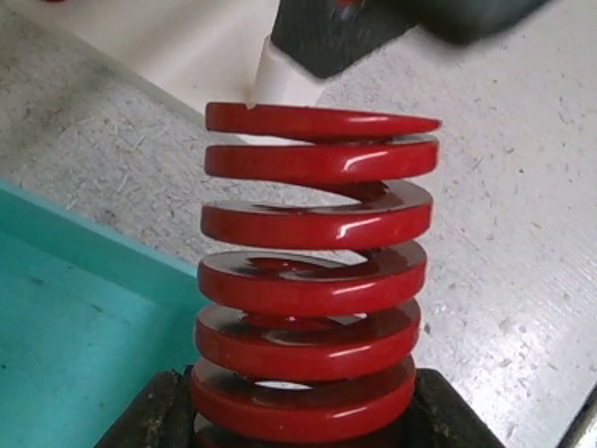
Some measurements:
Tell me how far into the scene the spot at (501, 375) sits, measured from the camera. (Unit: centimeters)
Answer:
The z-distance from the camera to the spot at (501, 375) is 30.0 cm.
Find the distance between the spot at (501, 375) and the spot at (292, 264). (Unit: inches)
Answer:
Taking depth into account, the spot at (501, 375) and the spot at (292, 264) are 9.6 in apart.
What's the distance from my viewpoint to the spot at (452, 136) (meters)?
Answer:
The spot at (452, 136) sits 0.326 m from the camera.
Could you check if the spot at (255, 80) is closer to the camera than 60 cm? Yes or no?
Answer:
yes
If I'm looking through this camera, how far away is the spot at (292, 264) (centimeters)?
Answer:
The z-distance from the camera to the spot at (292, 264) is 8.7 cm.
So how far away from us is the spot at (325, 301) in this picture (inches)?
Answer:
From where the picture was taken, the spot at (325, 301) is about 3.2 in away.
